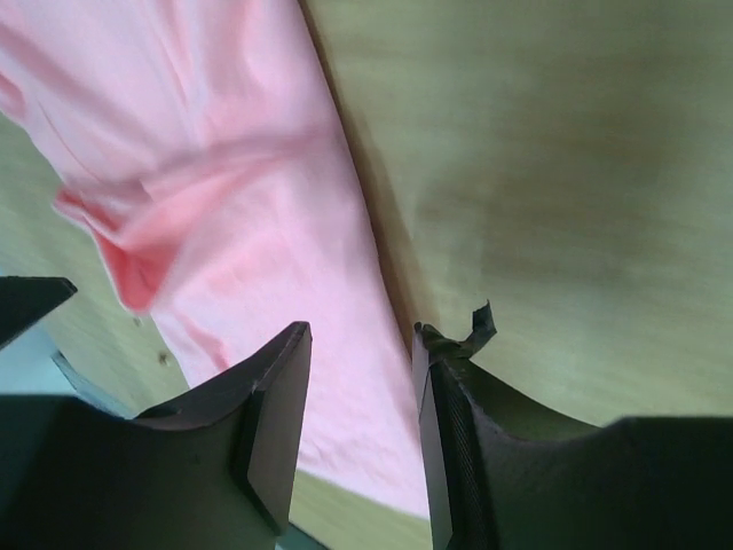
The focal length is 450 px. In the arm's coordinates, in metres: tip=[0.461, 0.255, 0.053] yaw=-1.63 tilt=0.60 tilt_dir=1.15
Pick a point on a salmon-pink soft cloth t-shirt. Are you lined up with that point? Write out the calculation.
Salmon-pink soft cloth t-shirt: at (181, 117)
Where the gripper would land if lowered vertically: (408, 275)
Offset right in the picture ≈ -0.097 m
Offset up in the picture ≈ 0.046 m
Picture right, in the arm's axes = (cos(yaw), sin(yaw)) = (cos(-1.63), sin(-1.63)) = (-0.059, -0.998)
Picture up, in the arm's axes = (-sin(yaw), cos(yaw)) = (0.998, -0.059)
Move = offset right × picture right + offset up × picture up = -0.097 × (-0.059, -0.998) + 0.046 × (0.998, -0.059) = (0.052, 0.094) m
Target = tip + move = (0.461, 0.255) + (0.052, 0.094) = (0.513, 0.349) m
Length of the move = √(0.052² + 0.094²) = 0.107 m
Lined up (within 0.02 m)? 0.107 ≥ 0.02, so no
